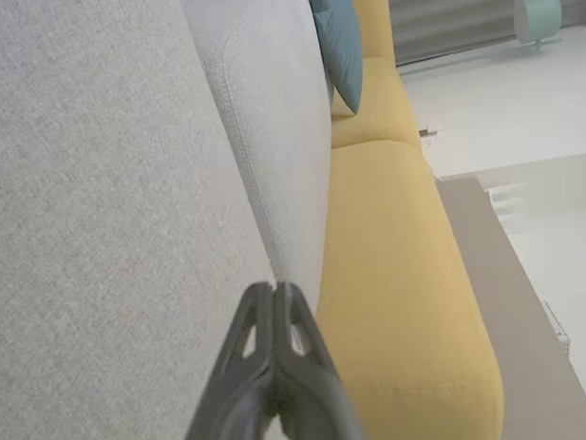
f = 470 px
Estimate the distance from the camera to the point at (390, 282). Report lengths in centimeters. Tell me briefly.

Close to 102.5 centimeters.

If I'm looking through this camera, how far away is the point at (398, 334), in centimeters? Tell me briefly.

Approximately 88.9 centimeters.

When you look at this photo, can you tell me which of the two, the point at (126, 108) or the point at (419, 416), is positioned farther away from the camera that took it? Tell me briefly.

The point at (419, 416), by depth.

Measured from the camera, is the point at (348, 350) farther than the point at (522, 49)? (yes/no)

no

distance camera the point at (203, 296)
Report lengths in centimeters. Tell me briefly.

30.5 centimeters, roughly.

